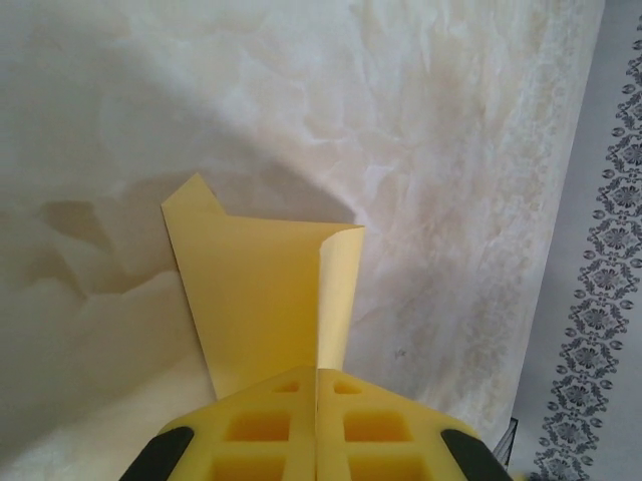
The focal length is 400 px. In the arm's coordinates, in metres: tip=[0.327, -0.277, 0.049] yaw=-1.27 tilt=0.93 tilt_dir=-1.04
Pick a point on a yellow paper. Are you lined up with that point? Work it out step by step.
Yellow paper: at (271, 285)
Going straight down, the gripper lands at: (249, 354)
Gap right in the image ≈ 0.005 m
Gap up in the image ≈ 0.020 m
Image right, in the arm's axes = (cos(yaw), sin(yaw)) = (cos(-1.27), sin(-1.27)) = (0.296, -0.955)
Image up, in the arm's axes = (-sin(yaw), cos(yaw)) = (0.955, 0.296)
Move = gap right × image right + gap up × image up = 0.005 × (0.296, -0.955) + 0.020 × (0.955, 0.296) = (0.021, 0.001) m
Target = tip + move = (0.327, -0.277) + (0.021, 0.001) = (0.348, -0.276) m
Distance to move = √(0.021² + 0.001²) = 0.021 m
Lined up (within 0.02 m)? 0.021 ≥ 0.02, so no
